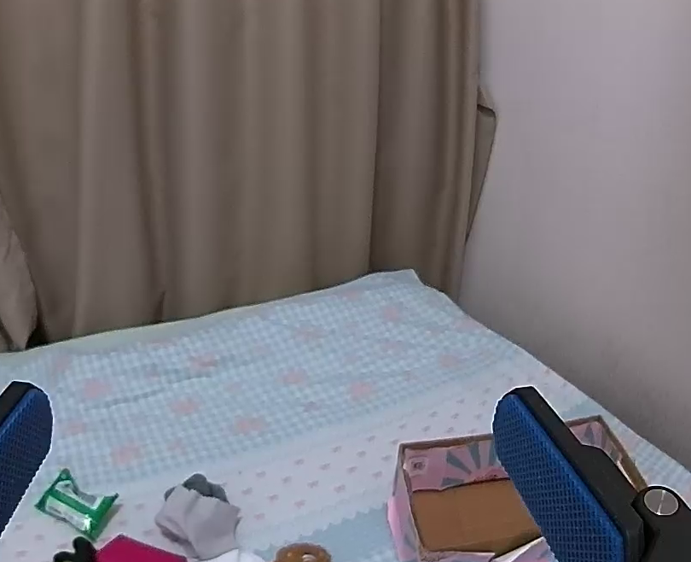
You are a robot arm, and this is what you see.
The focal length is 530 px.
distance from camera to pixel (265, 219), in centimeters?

about 118.1 cm

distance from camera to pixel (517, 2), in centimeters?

about 99.8 cm

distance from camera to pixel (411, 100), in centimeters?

about 119.3 cm

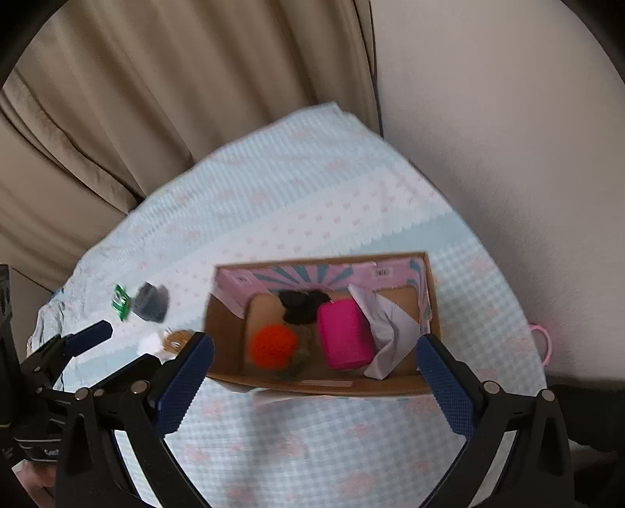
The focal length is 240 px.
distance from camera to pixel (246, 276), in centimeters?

about 39.5 cm

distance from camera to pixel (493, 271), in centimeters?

about 34.9 cm

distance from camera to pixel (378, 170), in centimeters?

about 52.8 cm

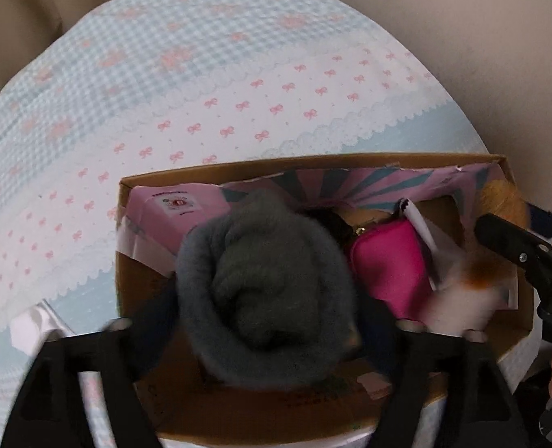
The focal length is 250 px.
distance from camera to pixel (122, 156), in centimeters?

about 23.8 cm

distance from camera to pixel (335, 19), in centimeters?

about 31.0 cm

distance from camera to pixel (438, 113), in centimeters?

about 26.2 cm

